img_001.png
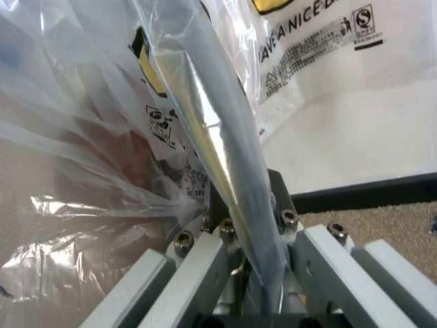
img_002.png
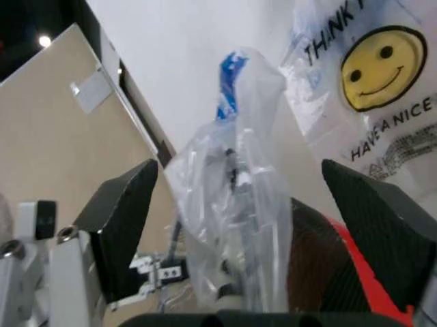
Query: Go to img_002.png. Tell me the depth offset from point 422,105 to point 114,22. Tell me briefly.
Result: 55.6 centimeters more distance.
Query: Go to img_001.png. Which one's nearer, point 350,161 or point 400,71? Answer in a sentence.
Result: It looks like point 400,71 is nearer.
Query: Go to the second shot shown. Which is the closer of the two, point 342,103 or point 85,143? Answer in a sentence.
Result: Point 342,103 is closest.
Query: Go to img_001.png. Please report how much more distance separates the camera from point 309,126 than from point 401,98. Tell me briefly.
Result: About 8.9 centimeters further away.
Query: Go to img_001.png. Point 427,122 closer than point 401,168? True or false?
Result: true
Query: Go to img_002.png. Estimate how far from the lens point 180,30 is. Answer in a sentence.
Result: I'd say 62.8 centimeters.
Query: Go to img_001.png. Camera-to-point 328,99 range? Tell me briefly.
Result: Approximately 39.1 centimeters.
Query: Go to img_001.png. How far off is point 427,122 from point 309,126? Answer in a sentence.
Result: It comes to 17.5 centimeters.
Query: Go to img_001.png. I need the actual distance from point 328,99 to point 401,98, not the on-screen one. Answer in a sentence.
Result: That's roughly 10.3 centimeters.
